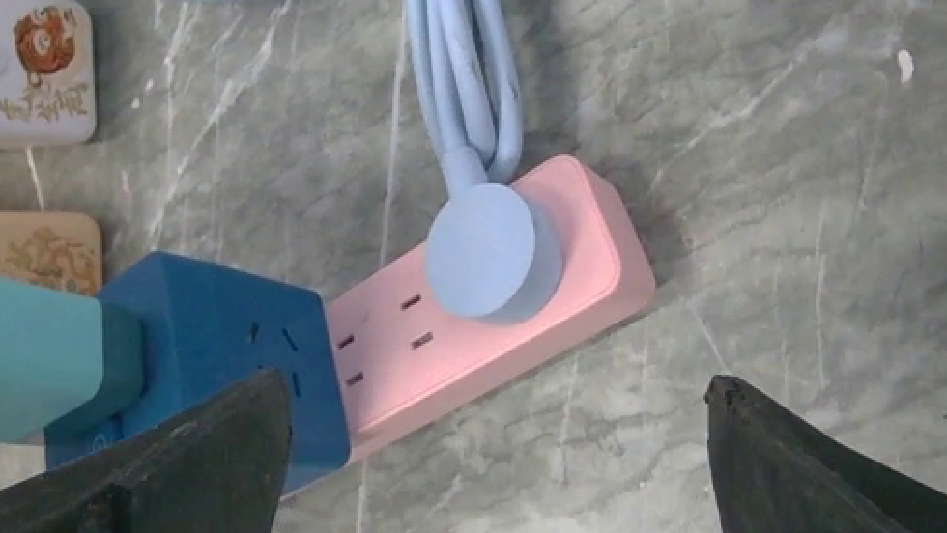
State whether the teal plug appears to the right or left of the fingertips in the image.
left
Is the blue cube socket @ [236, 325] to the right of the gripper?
No
